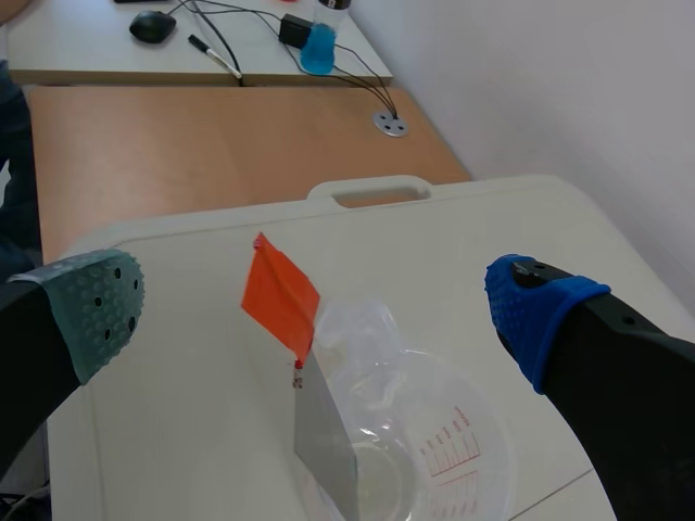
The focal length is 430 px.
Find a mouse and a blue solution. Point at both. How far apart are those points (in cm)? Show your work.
Mouse: at (150, 26), depth ≈ 74.5 cm
Blue solution: at (319, 49), depth ≈ 83.4 cm
Gap across the image ≈ 29.4 cm
Depth gap = 83.4 − 74.5 = 8.9 cm
Total distance = √(gap across the image² + depth gap²) = √(29.4² + 8.9²) = 30.7 cm
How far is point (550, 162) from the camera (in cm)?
68.4
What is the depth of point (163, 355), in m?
0.262
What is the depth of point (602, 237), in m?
0.465
